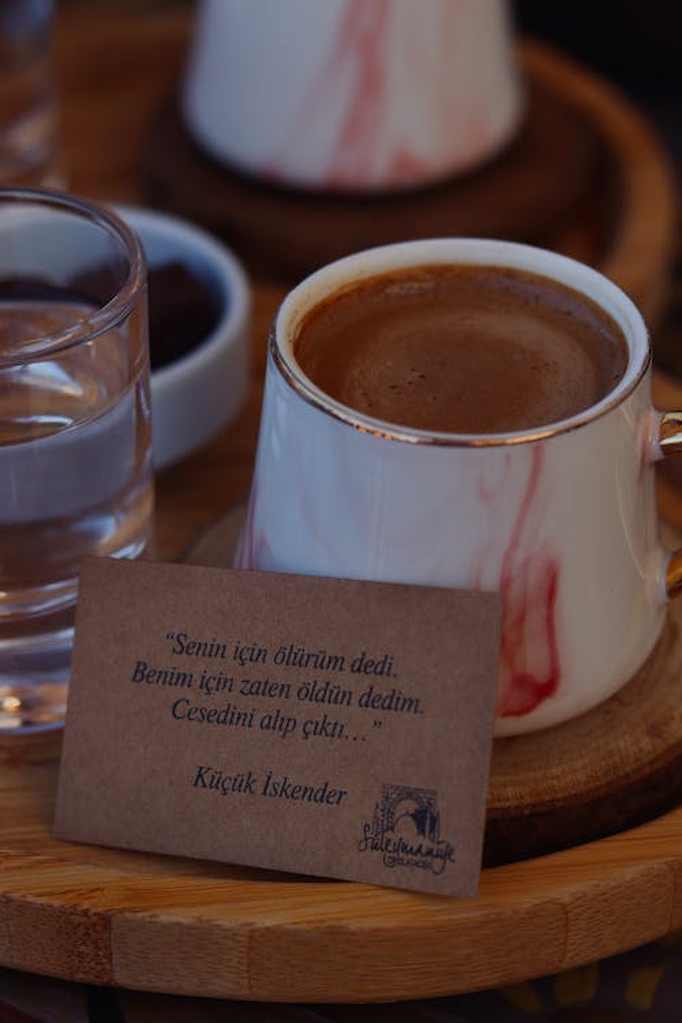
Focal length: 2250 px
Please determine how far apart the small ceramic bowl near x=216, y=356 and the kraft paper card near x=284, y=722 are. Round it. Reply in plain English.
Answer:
My estimate is 14 centimetres.
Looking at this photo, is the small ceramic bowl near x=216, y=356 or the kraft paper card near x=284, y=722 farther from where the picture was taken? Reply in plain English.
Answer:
My answer is the small ceramic bowl.
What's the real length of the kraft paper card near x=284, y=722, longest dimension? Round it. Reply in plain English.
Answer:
around 8 centimetres
